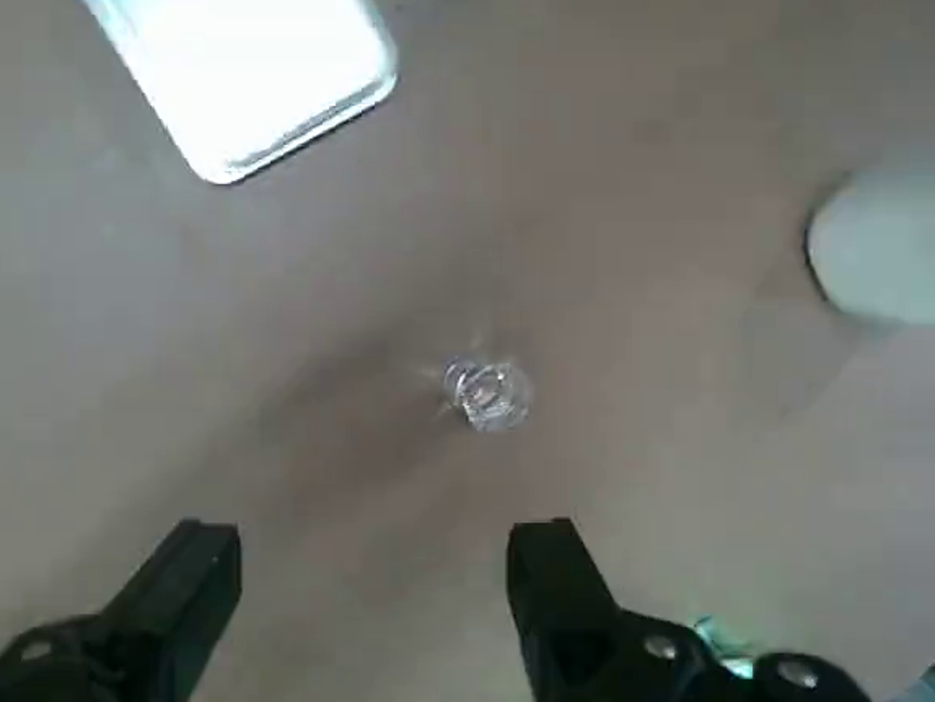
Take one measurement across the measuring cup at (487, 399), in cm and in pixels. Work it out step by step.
Real size ≈ 5.7 cm
Opposite edges: (487, 360), (487, 430)
Size in pixels = 430 - 360 = 70 px
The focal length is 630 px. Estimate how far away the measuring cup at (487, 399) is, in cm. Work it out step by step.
Distance = focal length * real size / size in pixels = 630 * 5.7 / 70 = 51.3 cm
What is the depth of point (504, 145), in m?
0.482
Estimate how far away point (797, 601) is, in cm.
64.0
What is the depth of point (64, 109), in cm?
39.4
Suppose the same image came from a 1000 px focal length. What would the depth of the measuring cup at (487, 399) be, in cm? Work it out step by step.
Distance = focal length * real size / size in pixels = 1000 * 5.7 / 70 = 81.4 cm
